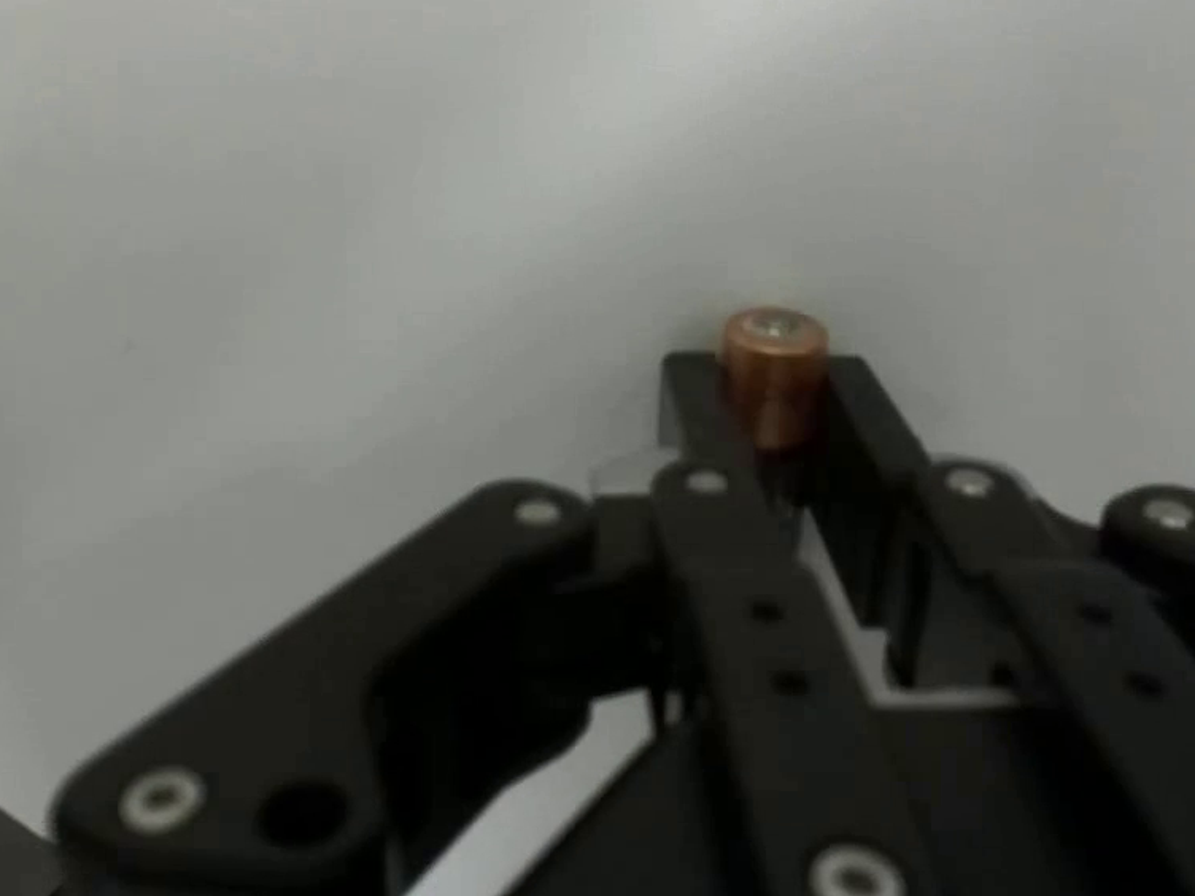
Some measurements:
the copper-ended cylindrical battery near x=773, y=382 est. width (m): 0.013
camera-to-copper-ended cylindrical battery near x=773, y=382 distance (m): 0.153
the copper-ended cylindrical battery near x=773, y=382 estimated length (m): 0.019
